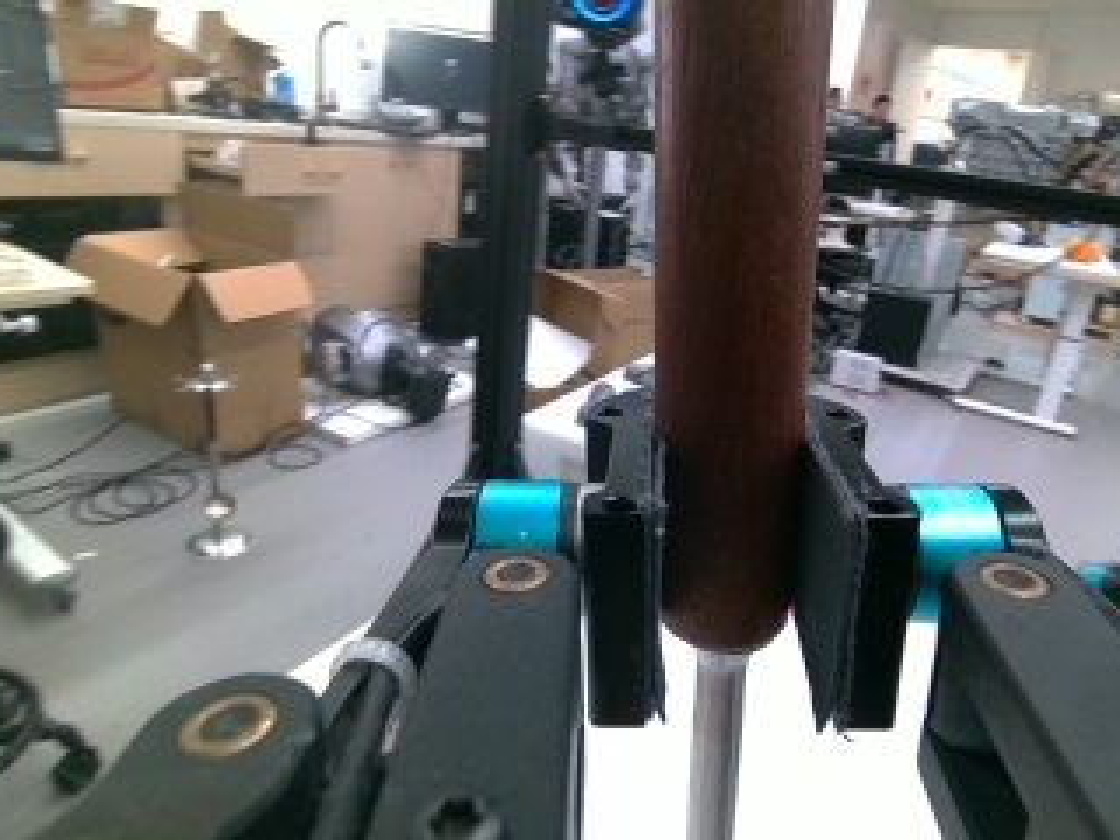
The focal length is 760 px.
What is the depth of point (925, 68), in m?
4.448
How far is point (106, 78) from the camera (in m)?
2.215
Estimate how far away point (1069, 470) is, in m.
2.671
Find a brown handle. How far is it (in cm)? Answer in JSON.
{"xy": [743, 47], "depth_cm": 7.7}
